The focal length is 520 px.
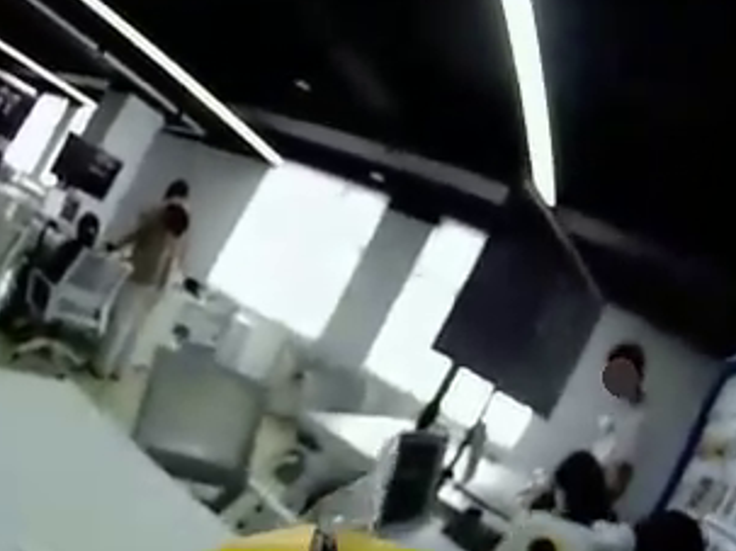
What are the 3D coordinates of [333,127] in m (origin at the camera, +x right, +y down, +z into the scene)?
(-0.310, -1.415, 4.780)

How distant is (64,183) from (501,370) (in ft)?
11.046

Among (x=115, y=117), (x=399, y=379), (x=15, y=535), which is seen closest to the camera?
(x=15, y=535)

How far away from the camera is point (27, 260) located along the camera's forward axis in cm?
310.9

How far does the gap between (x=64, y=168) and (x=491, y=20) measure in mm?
2935

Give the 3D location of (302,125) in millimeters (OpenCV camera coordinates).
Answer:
(-639, -1508, 4973)

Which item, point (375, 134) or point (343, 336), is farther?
point (343, 336)

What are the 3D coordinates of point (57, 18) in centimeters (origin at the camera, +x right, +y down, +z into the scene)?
(-332.1, -287.2, 435.2)

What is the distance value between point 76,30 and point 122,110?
4.371ft

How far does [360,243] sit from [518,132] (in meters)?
2.467

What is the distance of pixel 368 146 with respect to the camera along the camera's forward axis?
185.35 inches

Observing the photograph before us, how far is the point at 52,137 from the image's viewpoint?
585.9cm

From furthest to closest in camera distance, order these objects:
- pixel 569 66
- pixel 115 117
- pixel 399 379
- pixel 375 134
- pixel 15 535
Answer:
pixel 115 117 → pixel 399 379 → pixel 375 134 → pixel 569 66 → pixel 15 535

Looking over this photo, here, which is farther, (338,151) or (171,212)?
(338,151)

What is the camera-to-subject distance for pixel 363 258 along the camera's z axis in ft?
18.090

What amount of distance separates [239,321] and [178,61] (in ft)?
8.147

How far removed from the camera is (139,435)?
1.342 m

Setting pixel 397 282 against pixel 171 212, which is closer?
pixel 171 212

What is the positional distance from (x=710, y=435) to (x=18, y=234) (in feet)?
15.758

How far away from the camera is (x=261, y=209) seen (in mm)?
6018

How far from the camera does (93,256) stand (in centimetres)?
288.8

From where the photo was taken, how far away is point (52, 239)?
3129mm

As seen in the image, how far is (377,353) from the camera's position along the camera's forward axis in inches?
202.81
